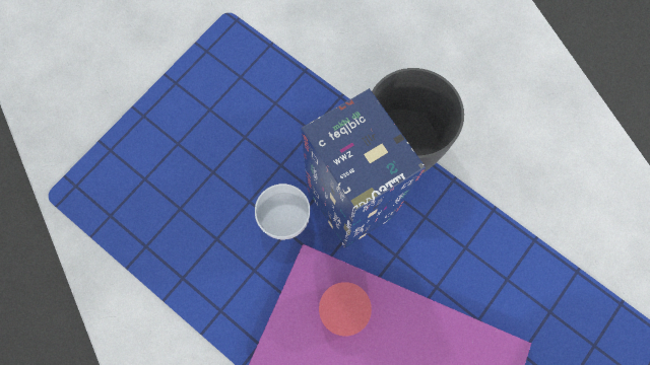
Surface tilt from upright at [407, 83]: 2°
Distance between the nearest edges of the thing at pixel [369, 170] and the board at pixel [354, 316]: 1.3 centimetres
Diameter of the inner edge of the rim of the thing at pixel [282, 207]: 4.6 centimetres
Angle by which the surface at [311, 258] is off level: 0°
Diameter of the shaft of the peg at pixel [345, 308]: 4.4 centimetres
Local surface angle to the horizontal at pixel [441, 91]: 89°
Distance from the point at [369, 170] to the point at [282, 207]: 16.7 centimetres
